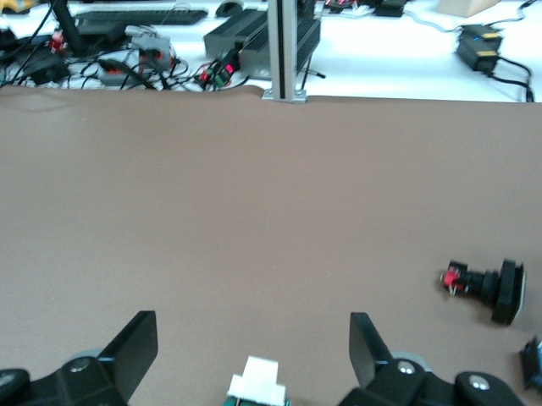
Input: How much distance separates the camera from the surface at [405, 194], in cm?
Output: Roughly 41.9 cm
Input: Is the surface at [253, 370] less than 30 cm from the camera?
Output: Yes
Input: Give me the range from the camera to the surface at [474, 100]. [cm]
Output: Roughly 59.2 cm
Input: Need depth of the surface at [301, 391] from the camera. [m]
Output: Roughly 0.265 m
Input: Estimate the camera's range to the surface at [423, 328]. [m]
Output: Roughly 0.296 m
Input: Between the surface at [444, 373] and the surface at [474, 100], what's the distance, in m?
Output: Roughly 0.515 m
